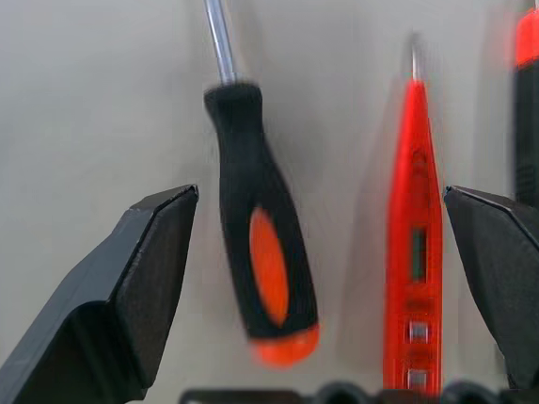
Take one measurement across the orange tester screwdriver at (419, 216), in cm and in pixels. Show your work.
Physical size ~ 1.6 cm
Endpoints: (388, 215), (441, 217)
Size in the image = sqrt((441 - 388)**2 + (217 - 215)**2) = 53 px
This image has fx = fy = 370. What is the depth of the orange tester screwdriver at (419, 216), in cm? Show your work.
Depth = focal length * physical size / size in the image = 370 * 1.6 / 53 = 11.2 cm
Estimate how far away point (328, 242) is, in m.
0.116
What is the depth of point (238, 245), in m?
0.101
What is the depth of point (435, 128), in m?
0.120
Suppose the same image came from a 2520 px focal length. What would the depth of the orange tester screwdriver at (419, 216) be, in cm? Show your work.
Depth = focal length * physical size / size in the image = 2520 * 1.6 / 53 = 76.1 cm
